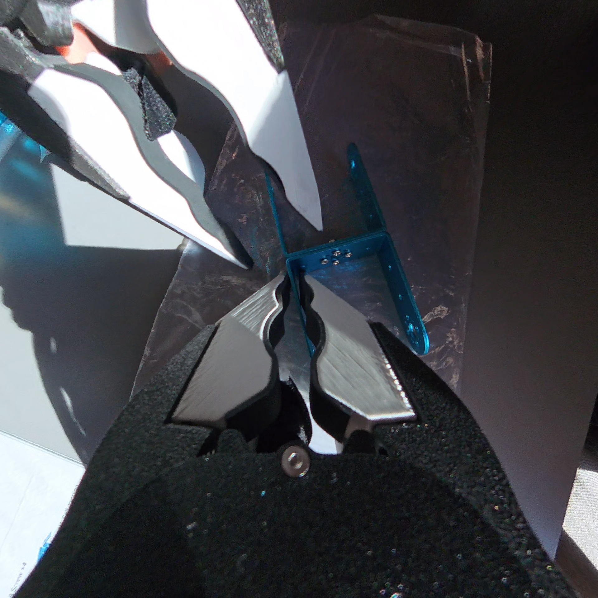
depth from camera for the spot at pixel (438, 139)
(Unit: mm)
169 mm.

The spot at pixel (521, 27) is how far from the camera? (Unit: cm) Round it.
18 cm.

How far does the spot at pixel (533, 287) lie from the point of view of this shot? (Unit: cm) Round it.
14 cm.

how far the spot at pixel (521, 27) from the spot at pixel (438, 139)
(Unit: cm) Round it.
11 cm.

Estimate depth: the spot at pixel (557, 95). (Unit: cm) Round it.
17 cm.

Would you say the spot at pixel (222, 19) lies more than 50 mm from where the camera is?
Yes.

